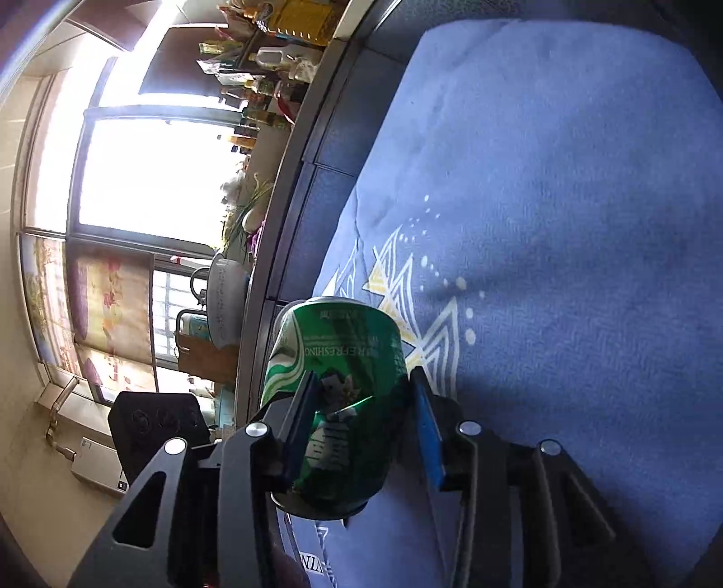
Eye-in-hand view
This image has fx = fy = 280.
What's the camera's distance to the point at (460, 364)? A rough figure will do. 137mm
From where the camera sits, does the point at (380, 358) lie nearer than the point at (264, 330)? Return a boolean. true
Which is closest to the camera between the point at (385, 181) and the point at (455, 238)? the point at (455, 238)
Could you tell me how far apart the point at (335, 93) and the point at (264, 330) really are? A rough figure will do. 697mm
Of the point at (335, 93) and the point at (416, 78), is the latter farther from the camera? Return a boolean. false
